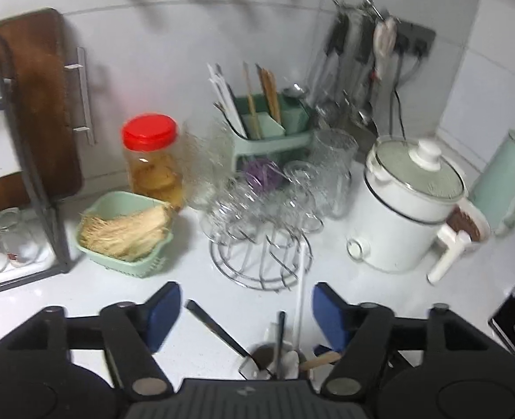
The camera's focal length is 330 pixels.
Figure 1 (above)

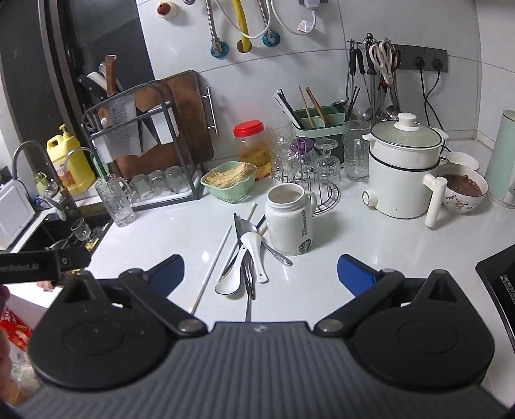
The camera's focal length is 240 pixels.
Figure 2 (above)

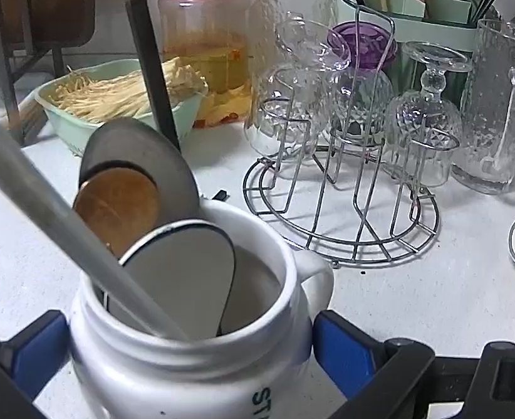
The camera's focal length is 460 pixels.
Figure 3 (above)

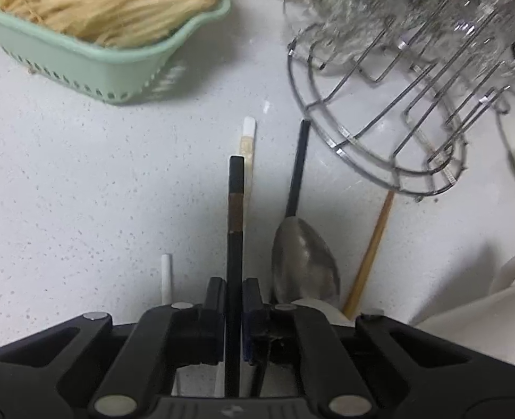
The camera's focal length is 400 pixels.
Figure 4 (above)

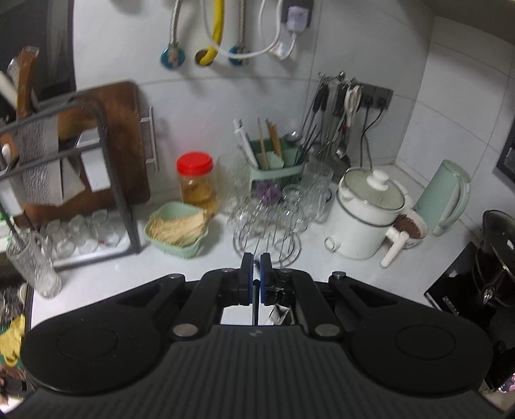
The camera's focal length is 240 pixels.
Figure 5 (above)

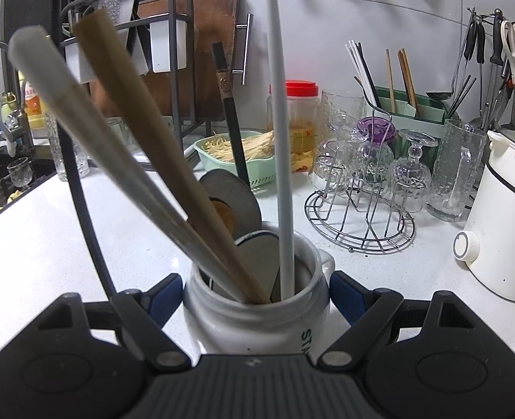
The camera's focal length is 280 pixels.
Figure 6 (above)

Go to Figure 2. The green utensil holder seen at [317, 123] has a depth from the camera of 0.671 m.
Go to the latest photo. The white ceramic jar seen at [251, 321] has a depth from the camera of 0.106 m.
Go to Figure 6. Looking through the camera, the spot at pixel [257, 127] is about 0.617 m away.
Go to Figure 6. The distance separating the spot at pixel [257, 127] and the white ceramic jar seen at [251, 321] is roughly 0.561 m.
